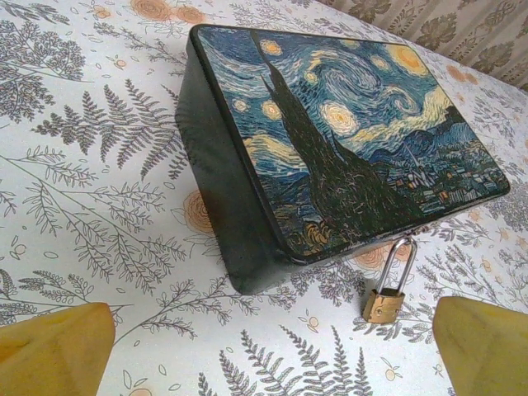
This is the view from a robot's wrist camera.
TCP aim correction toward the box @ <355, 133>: right 2.4 in, up 0.5 in
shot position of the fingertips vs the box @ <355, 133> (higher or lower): lower
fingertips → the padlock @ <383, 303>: 7.3 in
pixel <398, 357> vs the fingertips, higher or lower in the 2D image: lower
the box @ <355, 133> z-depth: 9.0 in
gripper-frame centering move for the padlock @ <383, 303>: right 3.5 in, down 4.3 in
